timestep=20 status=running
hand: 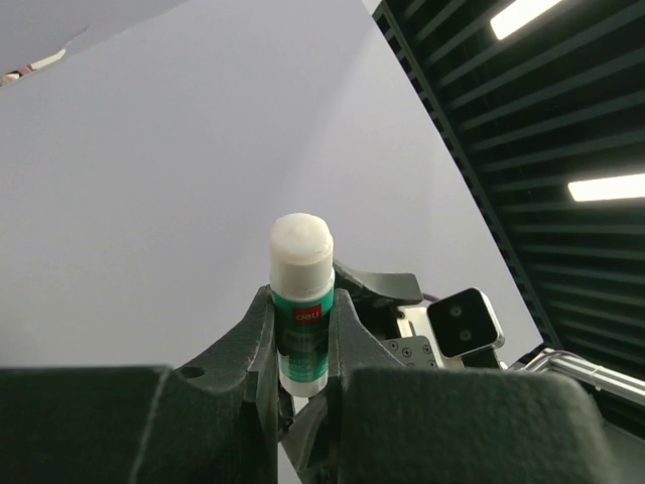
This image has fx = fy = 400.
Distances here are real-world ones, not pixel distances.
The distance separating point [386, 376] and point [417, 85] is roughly 117.2 inches.
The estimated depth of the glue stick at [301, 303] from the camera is 4.6 inches.
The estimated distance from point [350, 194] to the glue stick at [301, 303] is 27.5 inches.
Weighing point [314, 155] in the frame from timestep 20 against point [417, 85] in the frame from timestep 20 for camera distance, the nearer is point [314, 155] in the frame from timestep 20.
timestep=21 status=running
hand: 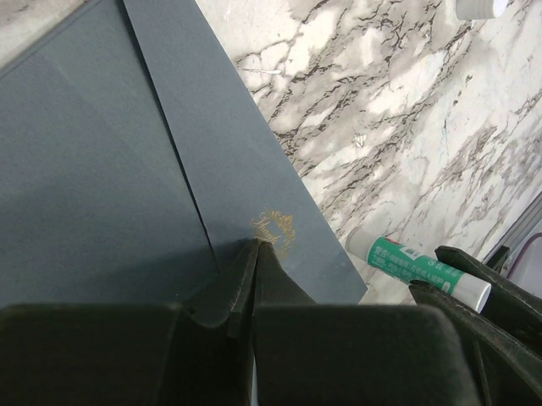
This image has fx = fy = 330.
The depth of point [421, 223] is 10.7 inches.
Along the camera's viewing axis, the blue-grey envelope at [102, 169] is 3.9 inches out.
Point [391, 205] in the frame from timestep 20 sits 32.3 inches from the camera.
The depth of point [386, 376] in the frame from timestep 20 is 1.4 inches.
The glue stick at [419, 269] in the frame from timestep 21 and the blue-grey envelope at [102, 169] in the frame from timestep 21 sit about 6.0 inches from each other.
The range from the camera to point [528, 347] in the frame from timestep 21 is 6.0 inches.
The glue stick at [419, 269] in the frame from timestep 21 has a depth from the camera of 6.8 inches.
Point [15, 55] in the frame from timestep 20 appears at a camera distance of 25.5 inches.
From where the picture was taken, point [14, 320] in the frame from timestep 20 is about 26.7 inches away.
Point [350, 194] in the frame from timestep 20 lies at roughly 31.6 inches from the camera.
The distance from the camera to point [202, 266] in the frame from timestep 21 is 5.4 inches.
